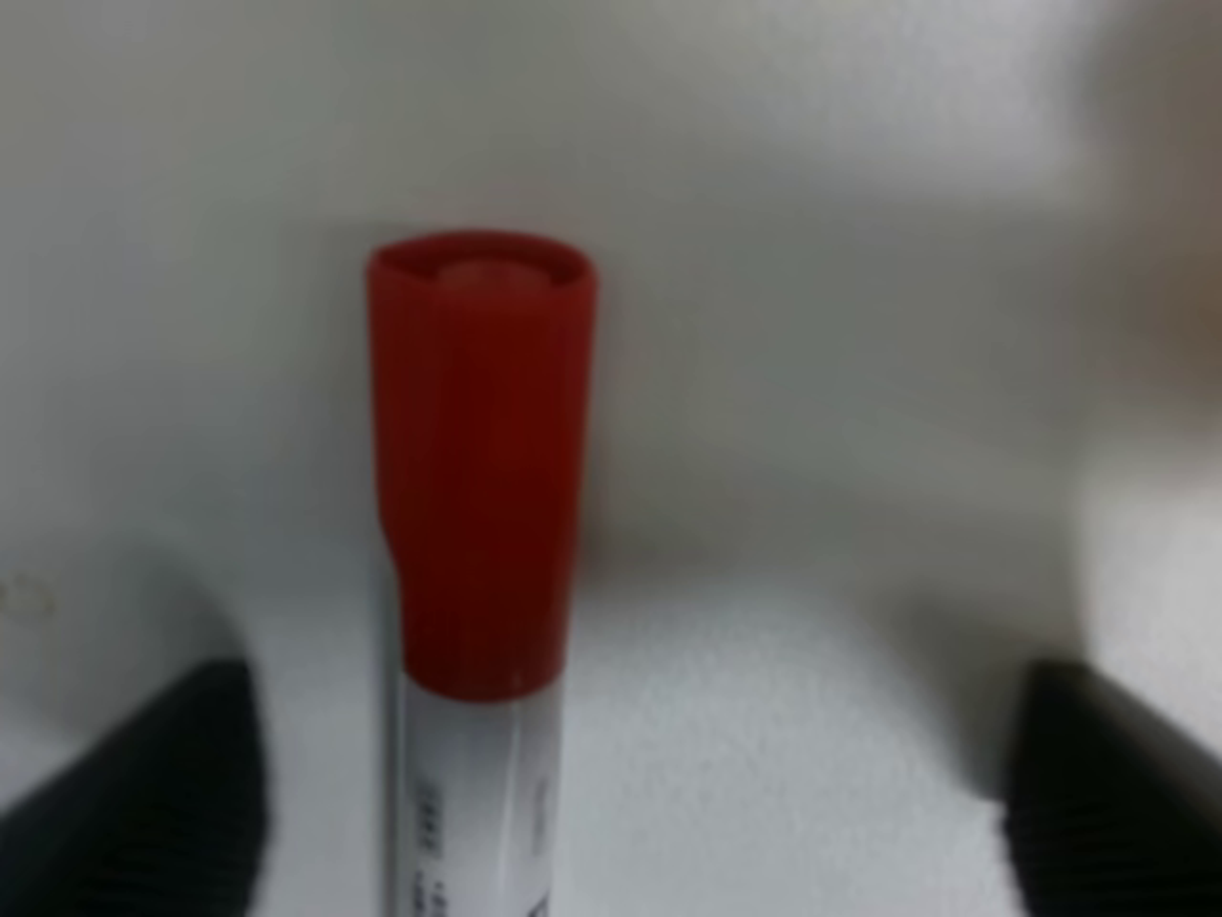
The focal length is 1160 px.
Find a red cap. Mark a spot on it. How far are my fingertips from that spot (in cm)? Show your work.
Where the fingertips would meet: pixel (639, 749), depth ≈ 12.0 cm
Red cap: pixel (482, 316), depth ≈ 8.1 cm
Ahead = object depth − fingertip depth = 8.1 − 12.0 = -3.9 cm
Right of the fingertips ≈ -1.2 cm
Down from the fingertips ≈ -4.0 cm
Distance = √(ahead² + right² + down²) = √((-3.9)² + (-1.2)² + (-4.0)²) = 5.7 cm
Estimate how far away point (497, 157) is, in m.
0.093
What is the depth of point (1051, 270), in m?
0.097
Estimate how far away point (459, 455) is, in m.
0.087
